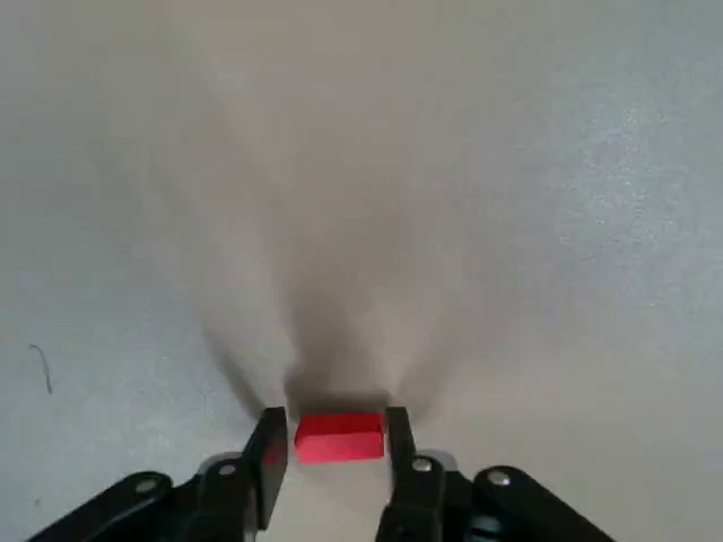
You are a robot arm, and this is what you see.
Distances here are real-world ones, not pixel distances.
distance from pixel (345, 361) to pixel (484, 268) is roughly 5.9 cm
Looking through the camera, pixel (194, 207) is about 14.5 cm away.
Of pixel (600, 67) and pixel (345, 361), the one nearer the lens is pixel (600, 67).
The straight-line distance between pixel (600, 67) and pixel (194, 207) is 13.4 cm.
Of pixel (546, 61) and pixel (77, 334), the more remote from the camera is pixel (77, 334).
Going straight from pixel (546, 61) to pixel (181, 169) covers 11.9 cm.
